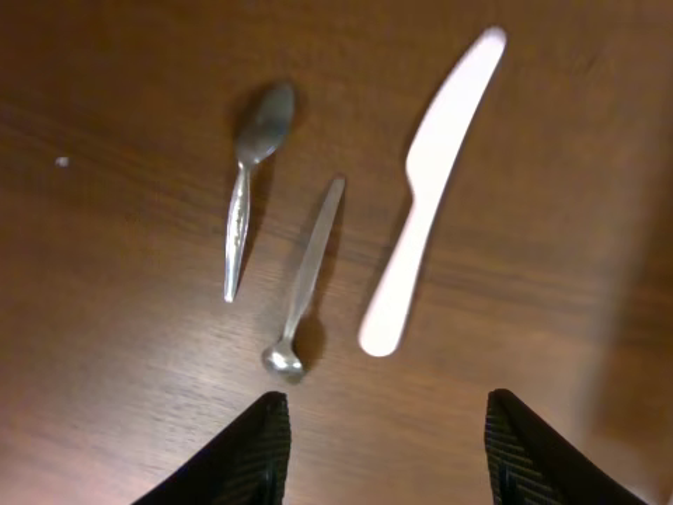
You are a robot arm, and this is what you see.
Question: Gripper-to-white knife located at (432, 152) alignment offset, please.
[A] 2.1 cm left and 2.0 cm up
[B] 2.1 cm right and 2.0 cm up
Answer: B

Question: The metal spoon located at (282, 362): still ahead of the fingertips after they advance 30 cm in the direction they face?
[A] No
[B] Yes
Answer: A

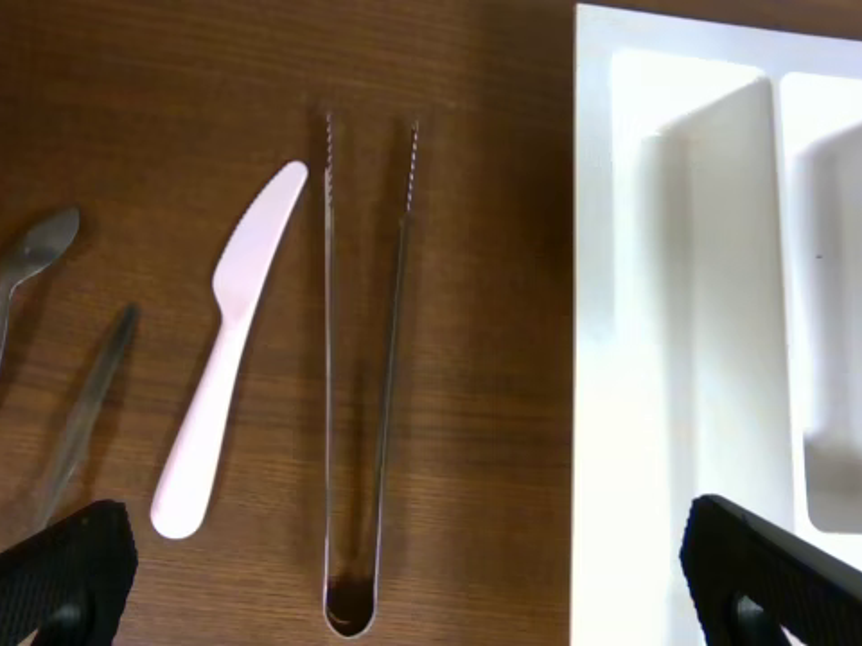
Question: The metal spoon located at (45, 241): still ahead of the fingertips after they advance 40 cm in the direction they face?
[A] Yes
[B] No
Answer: B

